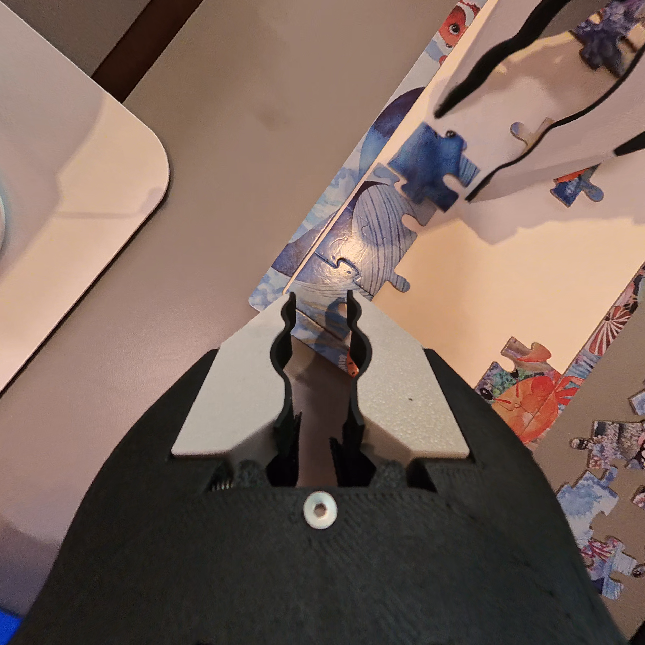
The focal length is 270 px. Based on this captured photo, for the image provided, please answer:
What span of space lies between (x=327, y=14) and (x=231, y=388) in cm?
21.6

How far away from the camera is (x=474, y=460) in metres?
0.061

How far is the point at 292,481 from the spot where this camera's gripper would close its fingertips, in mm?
121

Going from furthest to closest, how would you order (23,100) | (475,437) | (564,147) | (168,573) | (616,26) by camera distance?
(616,26), (23,100), (564,147), (475,437), (168,573)

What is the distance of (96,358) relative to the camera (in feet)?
0.524

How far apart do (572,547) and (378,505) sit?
0.034 metres

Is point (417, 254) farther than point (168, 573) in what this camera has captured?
Yes

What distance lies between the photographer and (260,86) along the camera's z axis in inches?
6.20

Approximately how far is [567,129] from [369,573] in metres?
0.168

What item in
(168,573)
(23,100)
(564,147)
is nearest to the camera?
(168,573)

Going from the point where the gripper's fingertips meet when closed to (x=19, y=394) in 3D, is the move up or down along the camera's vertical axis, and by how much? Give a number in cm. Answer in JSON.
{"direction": "down", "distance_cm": 5.7}

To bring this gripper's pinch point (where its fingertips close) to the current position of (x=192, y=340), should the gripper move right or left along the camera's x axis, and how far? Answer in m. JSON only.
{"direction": "left", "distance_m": 0.079}

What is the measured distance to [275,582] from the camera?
4.1 cm

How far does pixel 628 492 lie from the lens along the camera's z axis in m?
0.195

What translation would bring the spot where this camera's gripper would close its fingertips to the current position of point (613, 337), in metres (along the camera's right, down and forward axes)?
(0.200, 0.026, 0.035)

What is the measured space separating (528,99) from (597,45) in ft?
0.178

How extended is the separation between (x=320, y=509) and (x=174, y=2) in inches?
9.81

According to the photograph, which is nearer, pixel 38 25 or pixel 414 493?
pixel 414 493

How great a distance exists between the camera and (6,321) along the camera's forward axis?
15.1 cm

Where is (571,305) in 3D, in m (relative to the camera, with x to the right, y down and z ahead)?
(0.168, -0.011, 0.183)

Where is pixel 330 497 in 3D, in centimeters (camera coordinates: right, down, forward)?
(0.1, 3.3, 5.1)

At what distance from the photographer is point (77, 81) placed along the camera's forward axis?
146 mm

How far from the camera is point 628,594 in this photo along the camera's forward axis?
0.659 ft

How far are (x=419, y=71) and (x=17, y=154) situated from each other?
0.231 metres

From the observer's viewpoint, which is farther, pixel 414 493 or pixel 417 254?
pixel 417 254

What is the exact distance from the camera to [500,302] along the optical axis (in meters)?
0.178

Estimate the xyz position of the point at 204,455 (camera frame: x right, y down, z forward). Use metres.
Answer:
(-0.027, 0.030, 0.062)
